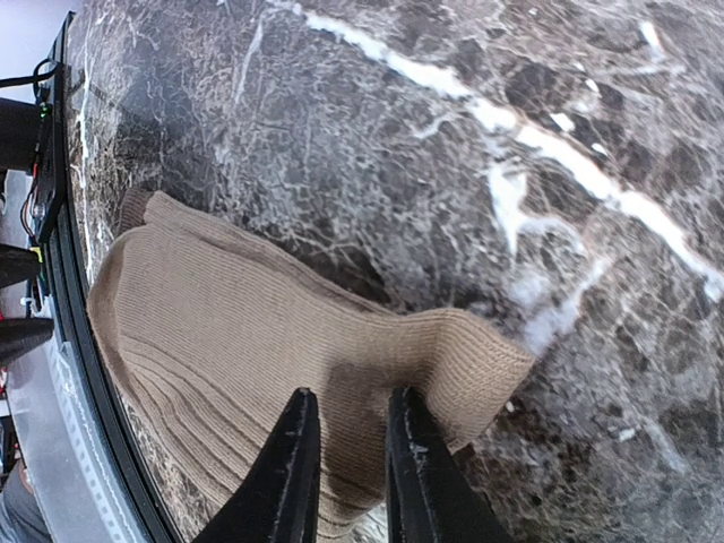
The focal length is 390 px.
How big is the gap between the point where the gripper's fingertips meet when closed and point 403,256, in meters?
0.04

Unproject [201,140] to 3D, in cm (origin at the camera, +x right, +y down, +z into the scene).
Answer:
(-5.8, -5.1, 13.8)

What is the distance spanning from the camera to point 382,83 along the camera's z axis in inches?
3.80

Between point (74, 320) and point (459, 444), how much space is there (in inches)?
10.08

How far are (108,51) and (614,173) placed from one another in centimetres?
30.4

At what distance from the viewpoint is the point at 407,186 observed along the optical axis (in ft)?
0.31

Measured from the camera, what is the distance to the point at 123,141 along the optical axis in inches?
7.00

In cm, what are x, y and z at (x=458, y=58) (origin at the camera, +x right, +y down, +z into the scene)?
(2.7, -5.4, 8.5)

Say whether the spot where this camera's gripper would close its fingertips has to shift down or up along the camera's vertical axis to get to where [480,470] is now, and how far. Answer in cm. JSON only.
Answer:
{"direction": "down", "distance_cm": 1.8}

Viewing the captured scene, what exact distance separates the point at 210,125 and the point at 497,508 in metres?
0.16

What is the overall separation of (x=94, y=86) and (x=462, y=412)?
0.30 metres

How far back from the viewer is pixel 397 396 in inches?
2.89

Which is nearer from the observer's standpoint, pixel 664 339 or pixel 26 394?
pixel 664 339

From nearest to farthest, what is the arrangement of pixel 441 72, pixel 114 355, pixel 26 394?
pixel 441 72 → pixel 114 355 → pixel 26 394

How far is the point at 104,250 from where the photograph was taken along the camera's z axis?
0.18m

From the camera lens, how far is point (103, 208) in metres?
0.19

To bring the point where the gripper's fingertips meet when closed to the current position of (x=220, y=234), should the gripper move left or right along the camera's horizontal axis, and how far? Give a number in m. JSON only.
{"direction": "left", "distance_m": 0.044}

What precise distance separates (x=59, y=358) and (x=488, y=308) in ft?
0.96

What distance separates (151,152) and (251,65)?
7.0 cm

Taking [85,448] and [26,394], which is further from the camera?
[26,394]

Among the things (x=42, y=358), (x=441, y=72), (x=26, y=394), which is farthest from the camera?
(x=26, y=394)

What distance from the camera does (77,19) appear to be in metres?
0.28

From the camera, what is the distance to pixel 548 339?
0.248ft

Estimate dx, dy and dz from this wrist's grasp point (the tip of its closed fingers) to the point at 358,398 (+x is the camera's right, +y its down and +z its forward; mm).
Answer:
(1, 1, 12)

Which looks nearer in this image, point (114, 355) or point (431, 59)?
point (431, 59)

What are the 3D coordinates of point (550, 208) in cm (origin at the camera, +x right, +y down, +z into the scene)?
(4.3, -1.4, 7.5)

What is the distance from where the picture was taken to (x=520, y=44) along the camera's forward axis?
0.251ft
